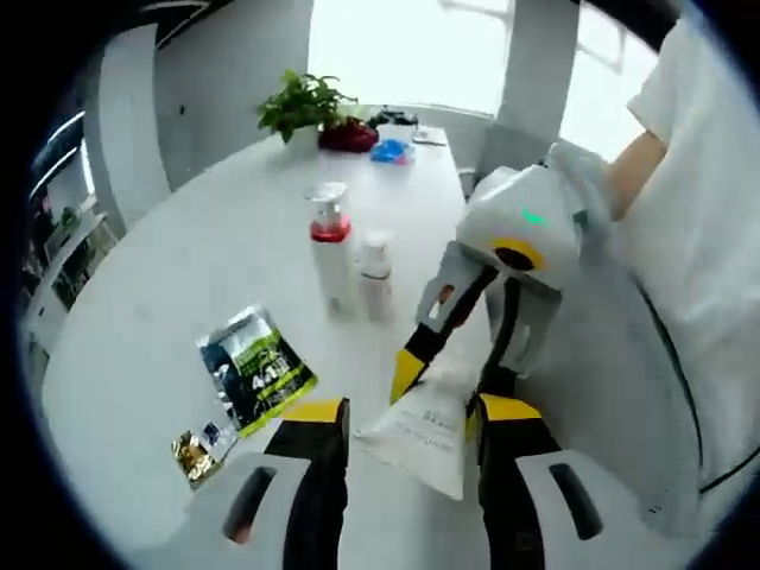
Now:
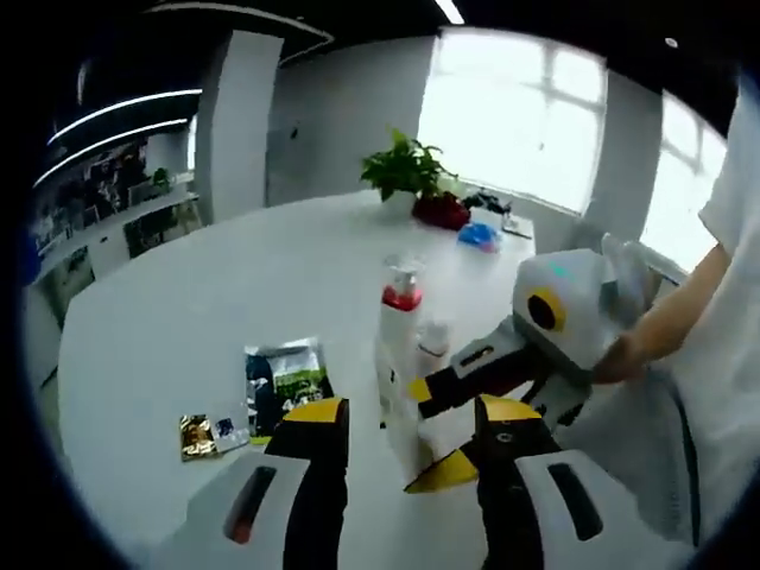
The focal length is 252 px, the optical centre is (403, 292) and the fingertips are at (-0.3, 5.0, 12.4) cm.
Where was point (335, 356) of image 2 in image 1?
[282, 313]
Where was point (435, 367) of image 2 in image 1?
[383, 293]
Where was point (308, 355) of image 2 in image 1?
[256, 323]
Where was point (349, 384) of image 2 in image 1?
[305, 336]
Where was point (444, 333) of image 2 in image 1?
[382, 253]
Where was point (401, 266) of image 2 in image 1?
[321, 196]
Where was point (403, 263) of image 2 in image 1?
[321, 192]
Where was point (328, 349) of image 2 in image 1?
[273, 309]
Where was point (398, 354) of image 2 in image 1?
[342, 287]
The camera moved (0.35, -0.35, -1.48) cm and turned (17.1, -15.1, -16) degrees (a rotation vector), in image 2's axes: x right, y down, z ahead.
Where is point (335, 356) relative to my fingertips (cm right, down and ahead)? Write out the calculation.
In image 1: (282, 313)
Lens distortion: small
Without the rotation = (282, 313) rotated by (-17.1, 15.1, 16) degrees = (340, 362)
Parallax in y = 362 − 356 = 6 px, too small to triangulate
Depth ≈ 34.6 cm
Right of the camera ≈ -9.8 cm
Down from the camera ≈ 9.3 cm
Offset = (right, down, depth) − fingertips = (-9.8, 9.3, 34.6) − (-0.3, 5.0, 12.4) = (-9.5, 4.3, 22.2) cm
Between the fingers? no
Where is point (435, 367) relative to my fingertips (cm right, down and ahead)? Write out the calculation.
In image 1: (383, 293)
Lens distortion: small
Without the rotation = (383, 293) rotated by (-17.1, 15.1, 16) degrees = (440, 374)
Parallax in y = 374 − 367 = 7 px, too small to triangulate
Depth ≈ 27.2 cm
Right of the camera ≈ 3.6 cm
Down from the camera ≈ 8.4 cm
Offset = (right, down, depth) − fingertips = (3.6, 8.4, 27.2) − (-0.3, 5.0, 12.4) = (3.9, 3.4, 14.8) cm
Between the fingers? no
